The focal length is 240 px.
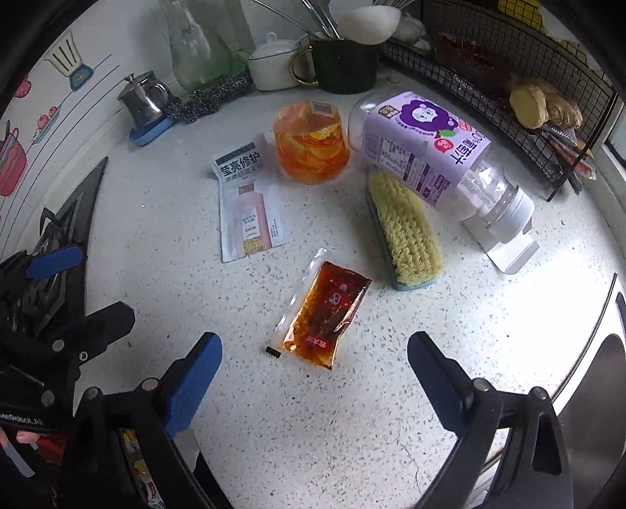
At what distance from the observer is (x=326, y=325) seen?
0.150 metres

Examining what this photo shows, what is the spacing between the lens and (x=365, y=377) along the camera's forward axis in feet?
0.458

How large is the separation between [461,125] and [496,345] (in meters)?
0.154

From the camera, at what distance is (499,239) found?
12.0 cm

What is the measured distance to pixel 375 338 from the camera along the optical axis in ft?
0.487

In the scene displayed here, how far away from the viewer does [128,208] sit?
9.56 inches

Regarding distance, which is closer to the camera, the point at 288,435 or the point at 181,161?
the point at 288,435

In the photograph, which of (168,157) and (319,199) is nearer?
(319,199)

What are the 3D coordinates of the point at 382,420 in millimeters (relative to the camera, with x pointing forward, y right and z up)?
(127, 43, -99)

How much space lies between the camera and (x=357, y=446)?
0.122 meters

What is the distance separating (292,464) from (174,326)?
0.466ft

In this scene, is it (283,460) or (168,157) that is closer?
(283,460)

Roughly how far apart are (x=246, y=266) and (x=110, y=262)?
0.199 m

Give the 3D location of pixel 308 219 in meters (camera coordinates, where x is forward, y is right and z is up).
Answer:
(0.189, -0.006, 0.038)

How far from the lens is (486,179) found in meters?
0.105

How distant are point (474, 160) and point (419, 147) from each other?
3.3cm

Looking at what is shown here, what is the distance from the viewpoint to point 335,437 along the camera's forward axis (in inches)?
4.99

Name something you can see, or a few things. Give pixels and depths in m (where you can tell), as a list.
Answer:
- white sachet [249,206]: 0.199 m
- purple-labelled bottle [427,153]: 0.112 m
- red sauce packet [327,313]: 0.154 m
- speckled counter [352,411]: 0.132 m
- sink [591,396]
- wire rack [553,70]
